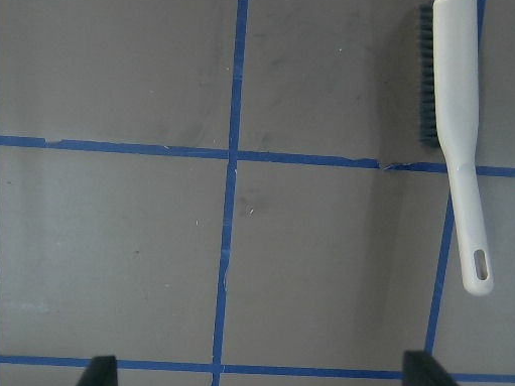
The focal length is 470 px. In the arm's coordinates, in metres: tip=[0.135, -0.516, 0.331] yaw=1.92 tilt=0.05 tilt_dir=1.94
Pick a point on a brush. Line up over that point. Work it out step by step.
Brush: at (447, 20)
Going straight down, the gripper lands at: (222, 218)
Gap right in the image ≈ 0.204 m
Gap up in the image ≈ 0.183 m
Image right, in the arm's axes = (cos(yaw), sin(yaw)) = (cos(1.92), sin(1.92)) = (-0.342, 0.940)
Image up, in the arm's axes = (-sin(yaw), cos(yaw)) = (-0.940, -0.342)
Move = gap right * image right + gap up * image up = 0.204 * (-0.342, 0.940) + 0.183 * (-0.940, -0.342) = (-0.242, 0.129) m
Target = tip + move = (0.135, -0.516) + (-0.242, 0.129) = (-0.107, -0.387) m
Length of the move = sqrt((-0.242)^2 + 0.129^2) = 0.274 m
Lined up already (within 0.02 m)? 0.274 >= 0.02, so no
